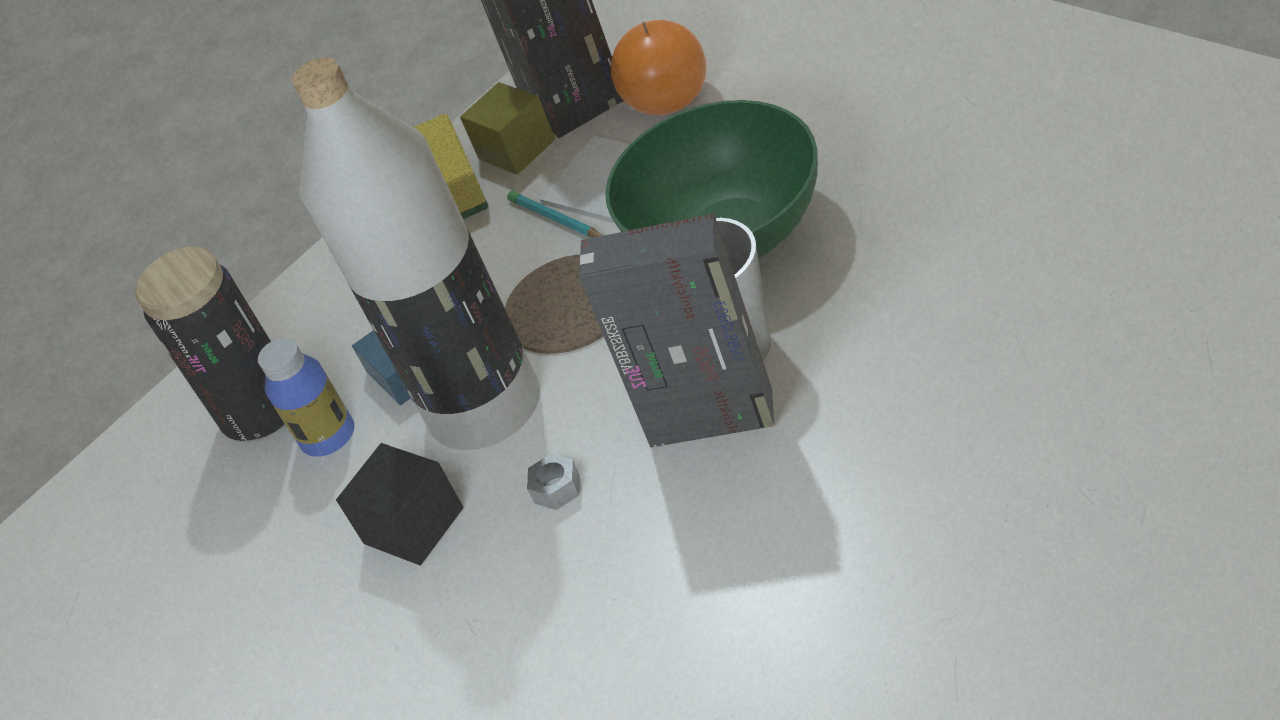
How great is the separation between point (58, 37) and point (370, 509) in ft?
7.84

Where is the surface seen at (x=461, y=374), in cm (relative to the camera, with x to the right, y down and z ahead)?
(-12.2, 1.0, 121.7)

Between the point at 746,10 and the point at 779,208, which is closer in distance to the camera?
the point at 779,208

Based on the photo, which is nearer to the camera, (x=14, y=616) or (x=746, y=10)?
(x=14, y=616)

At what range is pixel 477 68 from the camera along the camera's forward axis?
2850 mm

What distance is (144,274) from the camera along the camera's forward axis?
1.27 meters

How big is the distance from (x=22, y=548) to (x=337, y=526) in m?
0.26

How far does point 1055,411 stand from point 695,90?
446mm

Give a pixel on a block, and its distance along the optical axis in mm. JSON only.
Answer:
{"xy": [400, 503], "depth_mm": 1181}

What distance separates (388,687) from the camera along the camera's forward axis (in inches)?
45.15

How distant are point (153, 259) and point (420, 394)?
162.5 cm

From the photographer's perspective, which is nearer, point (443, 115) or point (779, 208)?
point (779, 208)

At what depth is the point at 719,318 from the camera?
113.3 centimetres

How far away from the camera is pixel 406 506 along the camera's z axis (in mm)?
1181

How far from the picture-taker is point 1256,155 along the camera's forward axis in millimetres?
1257

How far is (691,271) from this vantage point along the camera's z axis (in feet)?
3.62

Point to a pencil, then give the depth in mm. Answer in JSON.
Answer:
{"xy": [552, 214], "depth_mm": 1412}

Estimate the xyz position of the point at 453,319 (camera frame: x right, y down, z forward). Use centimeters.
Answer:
(-12.4, -2.7, 118.5)

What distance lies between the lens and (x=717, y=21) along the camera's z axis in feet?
5.06
